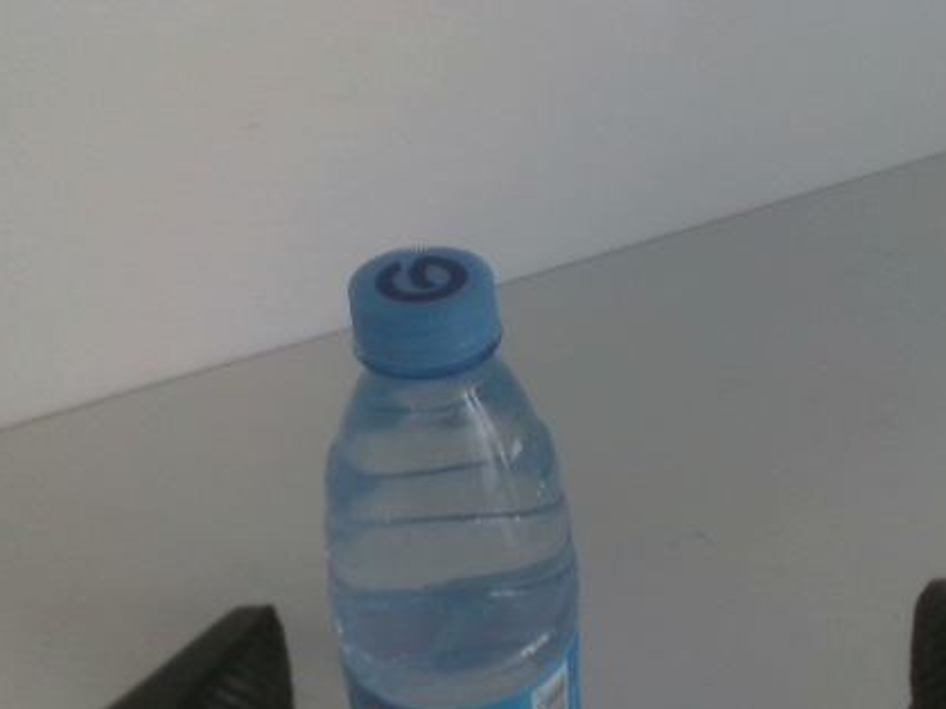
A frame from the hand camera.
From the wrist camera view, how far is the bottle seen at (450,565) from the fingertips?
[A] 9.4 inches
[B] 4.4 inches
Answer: B
